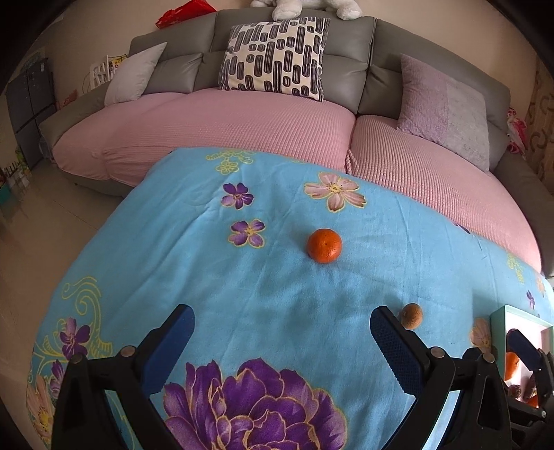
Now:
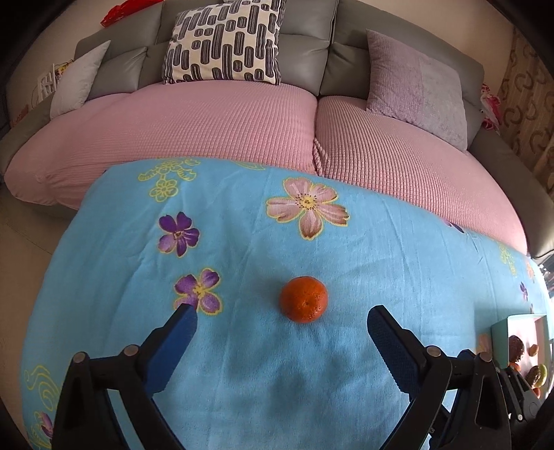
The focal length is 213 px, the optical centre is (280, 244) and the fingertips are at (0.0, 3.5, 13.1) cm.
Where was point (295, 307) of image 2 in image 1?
[317, 246]
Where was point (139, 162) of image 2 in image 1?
[204, 147]
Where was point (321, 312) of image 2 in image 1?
[336, 255]
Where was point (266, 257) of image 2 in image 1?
[300, 218]
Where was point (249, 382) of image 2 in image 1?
[275, 298]
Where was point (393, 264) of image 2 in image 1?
[398, 239]
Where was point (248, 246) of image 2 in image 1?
[288, 209]
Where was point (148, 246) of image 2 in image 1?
[213, 201]
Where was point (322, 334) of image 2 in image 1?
[336, 276]
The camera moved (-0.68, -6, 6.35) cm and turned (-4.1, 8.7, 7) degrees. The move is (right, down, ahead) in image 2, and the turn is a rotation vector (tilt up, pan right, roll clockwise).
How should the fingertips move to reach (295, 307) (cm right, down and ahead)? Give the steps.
Same point in image 1: (317, 246)
Lens distortion: small
Corrected for the turn = (317, 246) rotated by (4.1, -8.7, -7) degrees = (283, 228)
Shift in y = 228 - 307 = -79 px
Pixels from centre = 228 - 244 = -16 px
Depth = (focal length * move down - pixels from centre * move ahead) / shift = (213 * (-6) - (-16) * 6.35) / (-79) = (-1278 - (-101.6)) / (-79) = -1176.4 / (-79) = 14.9 cm
Right of the camera ≈ 1.0 cm
Down from the camera ≈ 4.6 cm
Offset = (right, down, depth) - fingertips = (1.0, 4.6, 14.9) - (0.0, 3.5, 13.1) = (1.0, 1.1, 1.8) cm
If I closed now, would that point be between the fingertips? maybe
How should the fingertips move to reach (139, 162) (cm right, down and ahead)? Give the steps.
Same point in image 1: (204, 147)
Lens distortion: too large to triangulate
Estimated depth ≈ 23.4 cm
Right of the camera ≈ -19.8 cm
Down from the camera ≈ -11.5 cm
Offset = (right, down, depth) - fingertips = (-19.8, -11.5, 23.4) - (0.0, 3.5, 13.1) = (-19.8, -15.0, 10.3) cm
If I closed now, would that point be between the fingertips? no
